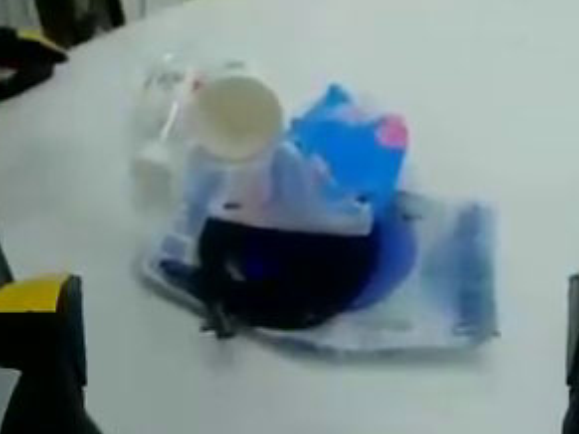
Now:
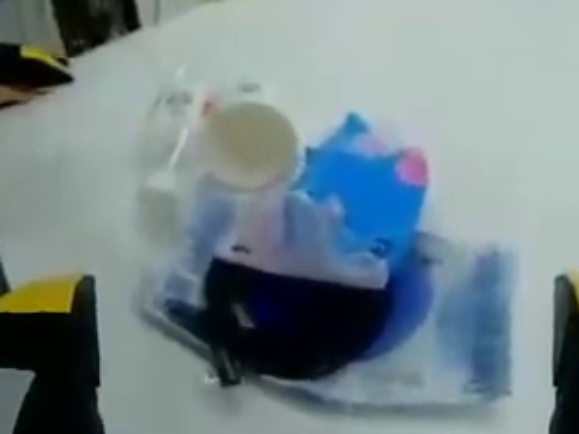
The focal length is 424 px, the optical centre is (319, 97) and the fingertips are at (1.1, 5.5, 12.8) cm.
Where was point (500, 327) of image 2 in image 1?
[483, 274]
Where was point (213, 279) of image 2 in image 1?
[207, 238]
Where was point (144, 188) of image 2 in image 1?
[137, 160]
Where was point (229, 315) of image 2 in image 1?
[223, 271]
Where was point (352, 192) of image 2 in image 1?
[336, 155]
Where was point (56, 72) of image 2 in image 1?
[52, 52]
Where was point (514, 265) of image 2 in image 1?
[494, 219]
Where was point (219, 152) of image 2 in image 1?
[209, 124]
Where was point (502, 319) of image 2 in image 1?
[485, 267]
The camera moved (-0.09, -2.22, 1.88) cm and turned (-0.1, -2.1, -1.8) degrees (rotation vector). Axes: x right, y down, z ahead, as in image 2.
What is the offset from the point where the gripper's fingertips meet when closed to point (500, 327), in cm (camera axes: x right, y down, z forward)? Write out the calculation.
In image 1: (483, 274)
Lens distortion: too large to triangulate
Depth ≈ 18.3 cm
Right of the camera ≈ 9.5 cm
Down from the camera ≈ 12.0 cm
From the fingertips = (right, down, depth) − fingertips = (9.5, 12.0, 18.3) − (1.1, 5.5, 12.8) = (8.4, 6.5, 5.5) cm
Between the fingers? no
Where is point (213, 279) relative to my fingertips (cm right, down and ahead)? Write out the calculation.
In image 1: (207, 238)
Lens distortion: too large to triangulate
Depth ≈ 22.8 cm
Right of the camera ≈ -6.2 cm
Down from the camera ≈ 10.7 cm
From the fingertips = (right, down, depth) − fingertips = (-6.2, 10.7, 22.8) − (1.1, 5.5, 12.8) = (-7.3, 5.2, 10.0) cm
Between the fingers? no
